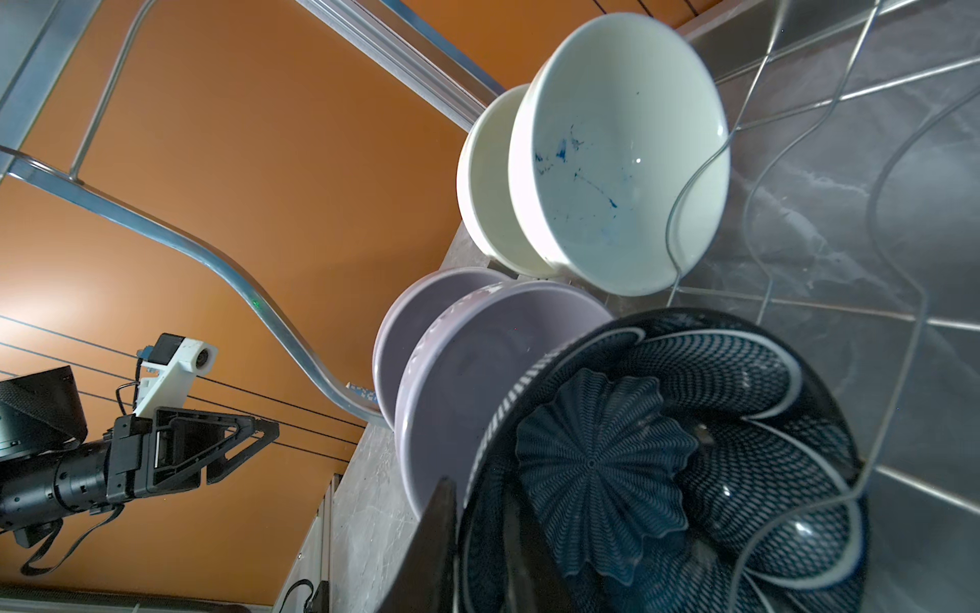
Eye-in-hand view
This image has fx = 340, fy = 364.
<question>Is the dark blue-grey bowl @ [599, 467] sitting left or right of the fingertips?</question>
<answer>Right.</answer>
<question>Along the viewing direction, how far away is the dark blue-grey bowl @ [599, 467]?</question>
<answer>4.9 inches.</answer>
